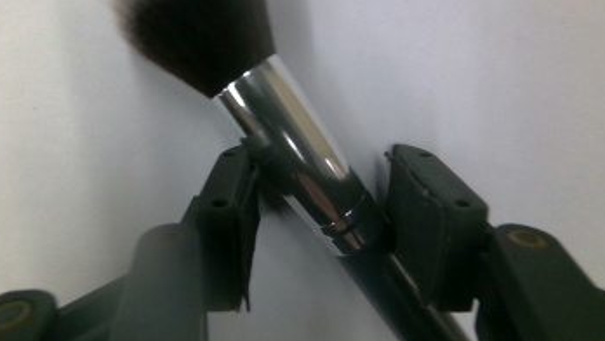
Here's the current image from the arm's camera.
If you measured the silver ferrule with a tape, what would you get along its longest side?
Around 4.4 cm long.

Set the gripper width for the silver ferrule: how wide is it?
1.5 cm wide.

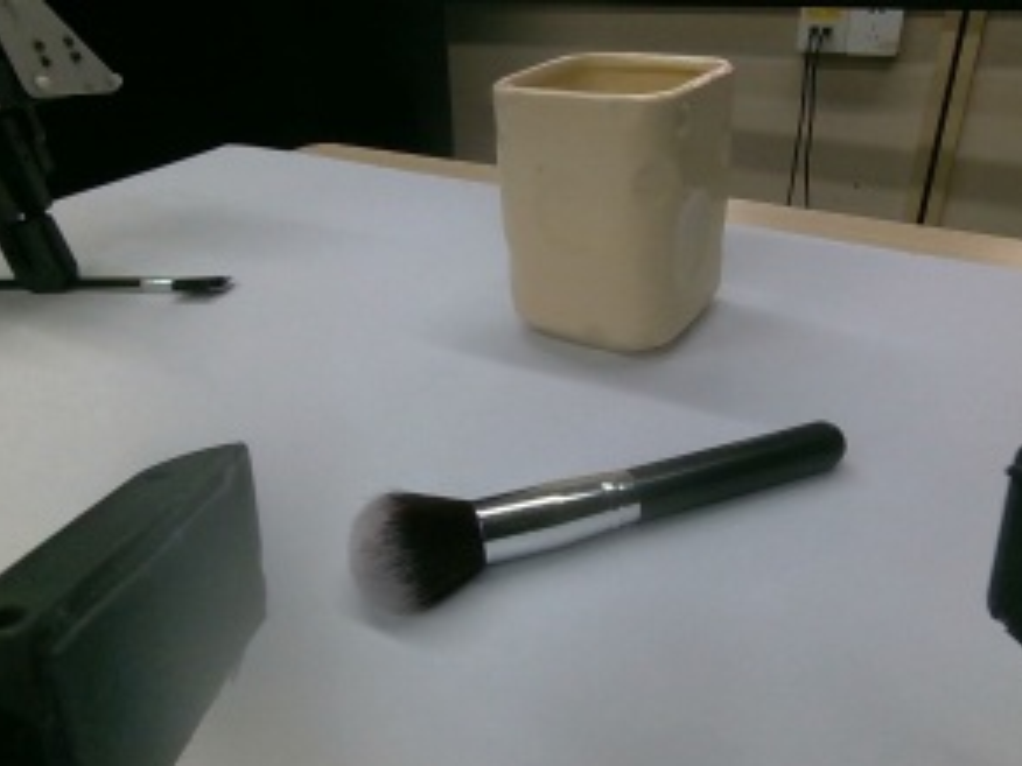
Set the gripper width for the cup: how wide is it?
9.6 cm wide.

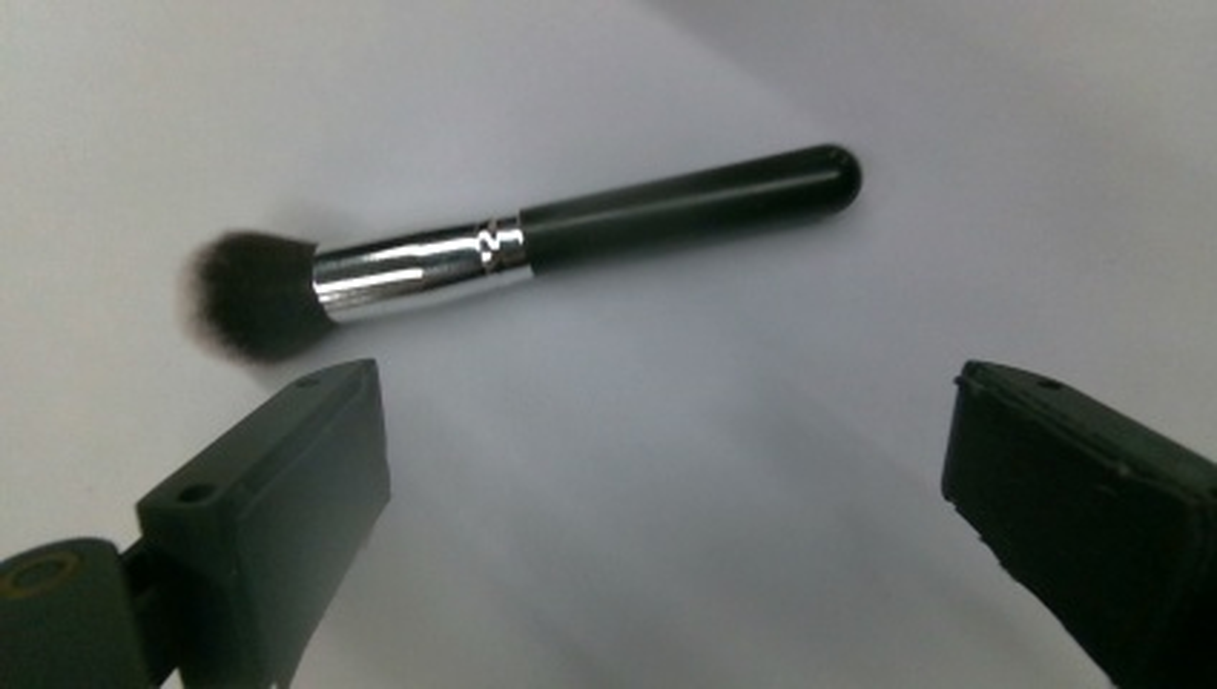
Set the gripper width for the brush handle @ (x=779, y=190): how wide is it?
1.4 cm wide.

